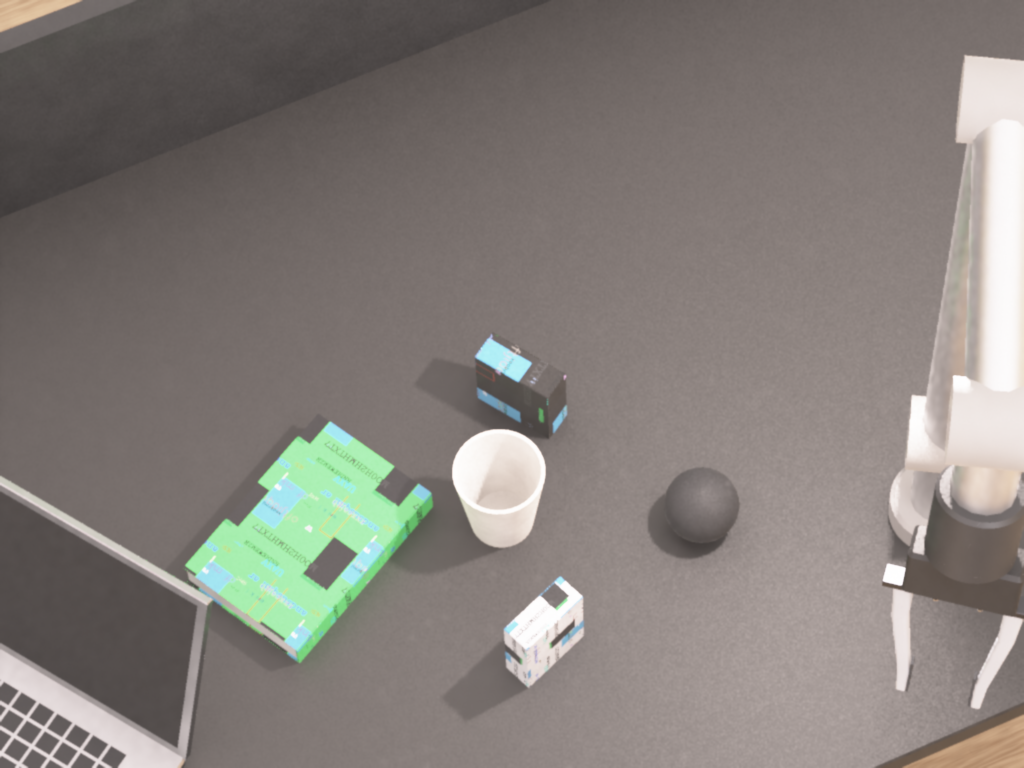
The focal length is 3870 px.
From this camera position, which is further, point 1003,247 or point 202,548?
point 202,548

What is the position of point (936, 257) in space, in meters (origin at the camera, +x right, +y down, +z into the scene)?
(0.389, -0.116, 3.551)

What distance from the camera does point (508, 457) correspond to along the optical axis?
3.40 metres

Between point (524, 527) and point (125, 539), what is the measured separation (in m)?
0.36

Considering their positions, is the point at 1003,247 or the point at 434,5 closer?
the point at 1003,247

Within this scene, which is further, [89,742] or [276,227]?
[276,227]

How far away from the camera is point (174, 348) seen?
11.579 feet

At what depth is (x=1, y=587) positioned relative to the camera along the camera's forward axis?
3.33m

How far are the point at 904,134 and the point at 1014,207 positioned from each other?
0.84m

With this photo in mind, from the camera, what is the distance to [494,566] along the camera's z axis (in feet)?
11.24

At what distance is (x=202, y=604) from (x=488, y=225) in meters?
0.56

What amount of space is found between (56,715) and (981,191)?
3.372ft

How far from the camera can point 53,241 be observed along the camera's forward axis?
3.58m

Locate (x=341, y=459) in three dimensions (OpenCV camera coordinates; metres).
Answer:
(-0.152, 0.067, 3.444)

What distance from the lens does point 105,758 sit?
10.970ft

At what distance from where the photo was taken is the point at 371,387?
350.7 centimetres

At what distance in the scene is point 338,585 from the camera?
339.1 cm
